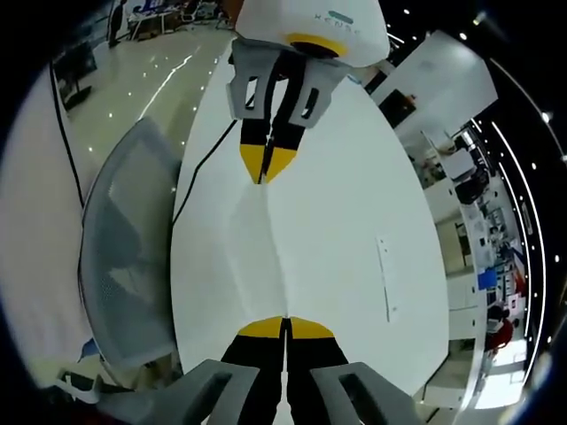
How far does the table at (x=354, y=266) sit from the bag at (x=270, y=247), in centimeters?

24.5

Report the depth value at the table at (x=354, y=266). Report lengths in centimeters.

48.4

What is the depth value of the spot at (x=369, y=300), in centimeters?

46.6

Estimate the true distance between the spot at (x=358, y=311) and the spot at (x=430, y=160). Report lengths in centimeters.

303.2

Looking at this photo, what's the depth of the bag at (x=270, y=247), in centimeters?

40.9

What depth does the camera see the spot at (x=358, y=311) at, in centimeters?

44.0

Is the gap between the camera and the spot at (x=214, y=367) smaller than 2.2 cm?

No

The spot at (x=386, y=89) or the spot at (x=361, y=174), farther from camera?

spot at (x=386, y=89)

